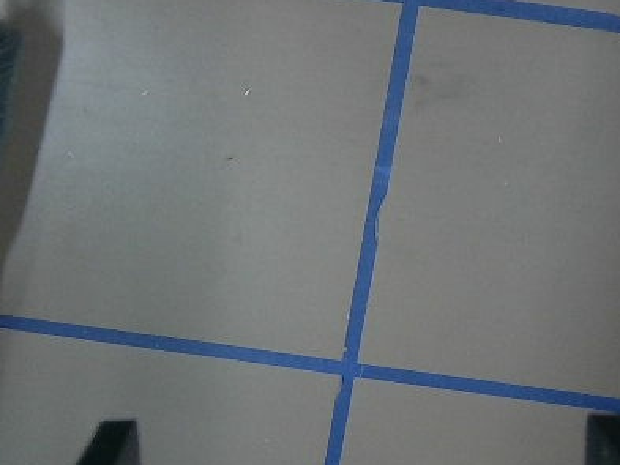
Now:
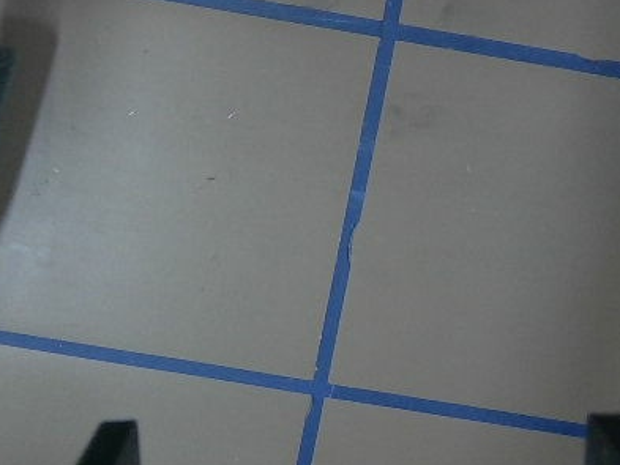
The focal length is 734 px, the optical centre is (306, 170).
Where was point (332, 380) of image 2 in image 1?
[361, 360]
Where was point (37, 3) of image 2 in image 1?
out of view
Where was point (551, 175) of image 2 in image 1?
[588, 144]
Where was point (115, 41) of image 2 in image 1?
[124, 18]
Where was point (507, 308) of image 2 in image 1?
[542, 283]
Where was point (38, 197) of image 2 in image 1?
[54, 183]
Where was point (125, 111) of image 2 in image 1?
[138, 91]
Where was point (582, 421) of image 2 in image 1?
out of view
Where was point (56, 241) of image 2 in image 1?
[74, 227]
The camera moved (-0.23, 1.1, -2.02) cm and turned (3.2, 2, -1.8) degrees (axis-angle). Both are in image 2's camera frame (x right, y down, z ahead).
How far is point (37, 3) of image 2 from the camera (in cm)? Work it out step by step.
Match in image 1: out of view, so can't triangulate
Depth by eye ~ 44.5 cm
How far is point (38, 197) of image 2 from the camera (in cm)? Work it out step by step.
Match in image 1: (54, 183)
Lens distortion: small
Without the rotation = (54, 183) rotated by (-3.2, -2, 1.8) degrees = (23, 216)
Shift in y = 216 - 197 = 19 px
Pixels from centre = 216 - 170 = 46 px
Depth = (focal length * move down - pixels from centre * move ahead) / shift = (734 * 1.1 - 46 * (-2.02)) / 19 = (807.4 - (-92.92)) / 19 = 900.32 / 19 = 47.4 cm
